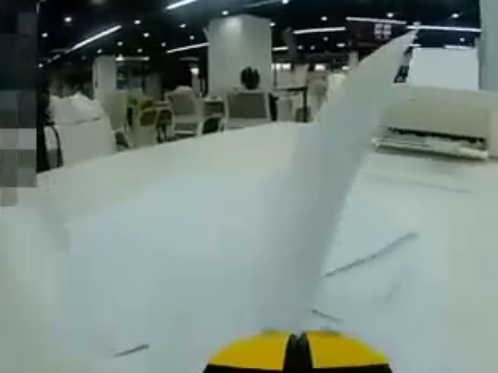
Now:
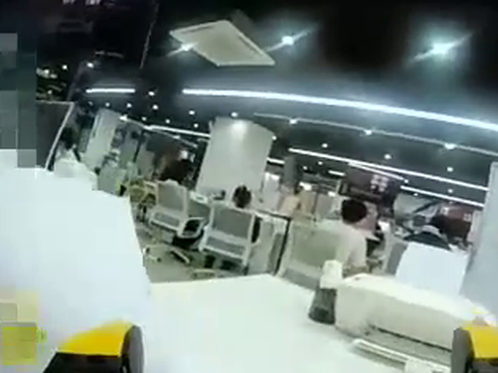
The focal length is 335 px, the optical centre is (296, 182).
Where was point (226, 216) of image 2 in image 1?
[239, 102]
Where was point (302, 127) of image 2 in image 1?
[295, 6]
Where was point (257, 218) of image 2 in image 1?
[272, 96]
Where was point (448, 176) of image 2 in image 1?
[453, 20]
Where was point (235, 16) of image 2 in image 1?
out of view
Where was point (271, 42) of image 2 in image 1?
out of view
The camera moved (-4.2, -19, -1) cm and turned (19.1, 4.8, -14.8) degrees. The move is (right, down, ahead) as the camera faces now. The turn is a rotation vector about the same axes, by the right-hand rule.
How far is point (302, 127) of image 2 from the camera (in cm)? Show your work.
Same point in image 1: (295, 6)
Lens distortion: too large to triangulate
Depth by eye ≈ 501.6 cm
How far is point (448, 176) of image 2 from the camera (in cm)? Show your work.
Same point in image 1: (453, 20)
Lens distortion: too large to triangulate
Depth by eye ≈ 465.2 cm
